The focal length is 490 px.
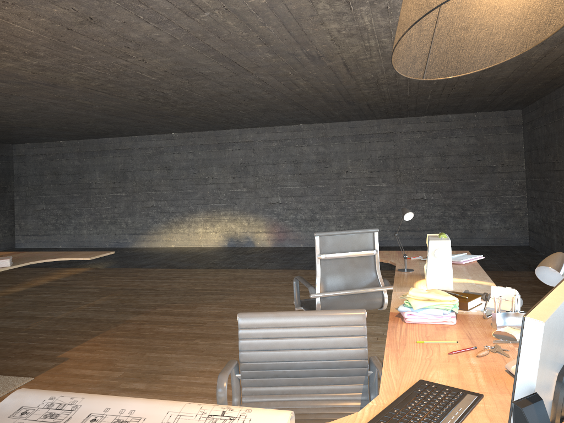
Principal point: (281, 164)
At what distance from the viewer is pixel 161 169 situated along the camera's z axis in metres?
11.2

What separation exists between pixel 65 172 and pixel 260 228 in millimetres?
5121

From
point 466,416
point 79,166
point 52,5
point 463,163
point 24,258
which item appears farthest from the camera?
point 79,166

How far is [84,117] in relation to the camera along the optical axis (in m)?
7.98

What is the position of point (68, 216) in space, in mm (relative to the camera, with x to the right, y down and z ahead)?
(-5176, 1259, 11790)

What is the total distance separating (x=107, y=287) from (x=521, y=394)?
652 cm

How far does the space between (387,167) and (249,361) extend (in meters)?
8.45

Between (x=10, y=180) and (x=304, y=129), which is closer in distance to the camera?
(x=304, y=129)

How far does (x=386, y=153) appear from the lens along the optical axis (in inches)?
391

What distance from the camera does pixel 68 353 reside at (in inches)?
157

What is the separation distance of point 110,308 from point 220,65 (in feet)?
9.68

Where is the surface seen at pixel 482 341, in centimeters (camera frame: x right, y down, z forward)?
(73, 65, 177)

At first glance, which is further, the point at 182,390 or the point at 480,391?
the point at 182,390

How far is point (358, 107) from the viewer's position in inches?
321

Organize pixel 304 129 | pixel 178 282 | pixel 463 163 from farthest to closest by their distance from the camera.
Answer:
pixel 304 129 → pixel 463 163 → pixel 178 282

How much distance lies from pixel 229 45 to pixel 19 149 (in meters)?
10.1

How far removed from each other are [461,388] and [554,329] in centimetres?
68

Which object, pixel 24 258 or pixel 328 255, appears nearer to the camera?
pixel 328 255

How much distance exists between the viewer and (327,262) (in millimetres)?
3113

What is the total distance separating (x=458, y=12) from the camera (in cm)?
123

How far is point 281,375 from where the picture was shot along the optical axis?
71.9 inches

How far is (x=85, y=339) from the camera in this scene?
4.35m

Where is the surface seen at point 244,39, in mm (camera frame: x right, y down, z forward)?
(-309, -1021, 3976)
